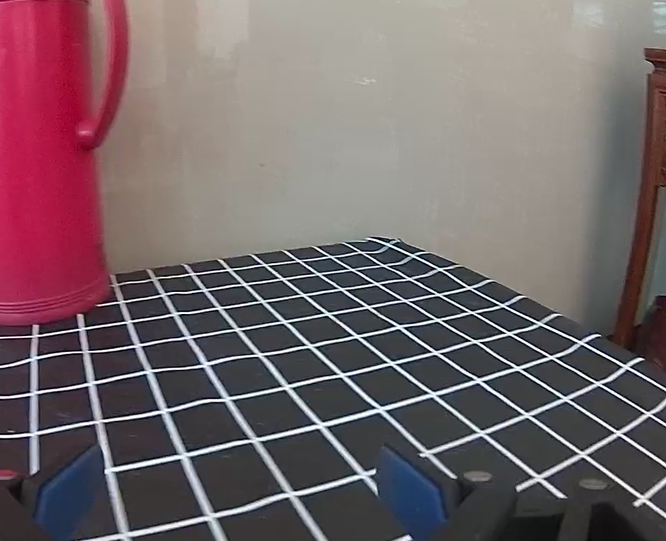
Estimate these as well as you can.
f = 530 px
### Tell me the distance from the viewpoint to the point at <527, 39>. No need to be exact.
The depth is 29in.

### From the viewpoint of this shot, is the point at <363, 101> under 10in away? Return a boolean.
false

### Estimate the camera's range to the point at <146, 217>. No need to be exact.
21in from the camera.

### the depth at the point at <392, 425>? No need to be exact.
Depth: 11in.

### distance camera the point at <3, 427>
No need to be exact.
10in, roughly.

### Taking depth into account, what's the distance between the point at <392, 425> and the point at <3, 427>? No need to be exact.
Close to 9in.

